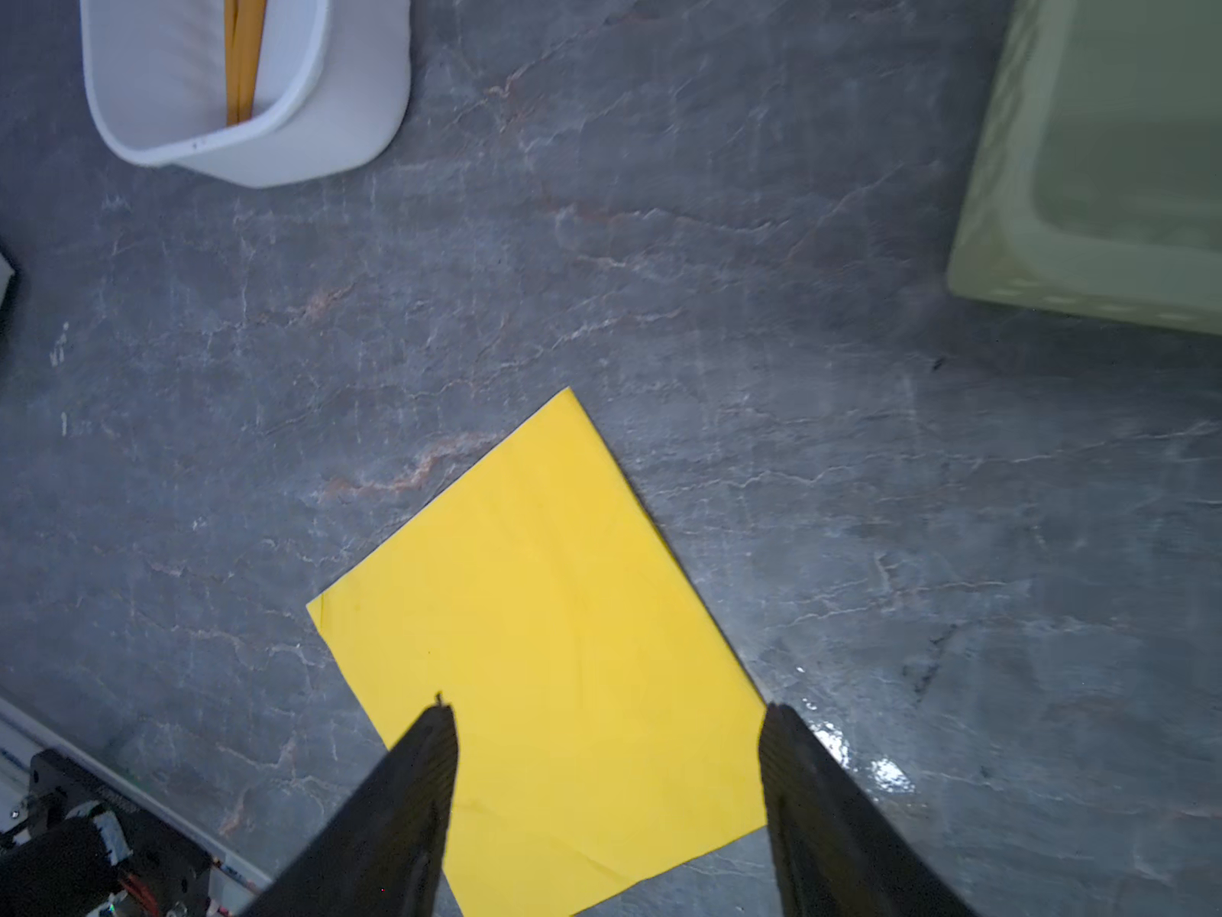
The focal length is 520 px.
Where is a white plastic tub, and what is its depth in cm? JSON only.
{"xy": [331, 97], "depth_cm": 21.8}
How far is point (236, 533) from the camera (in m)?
0.330
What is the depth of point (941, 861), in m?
0.200
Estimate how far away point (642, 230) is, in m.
0.230
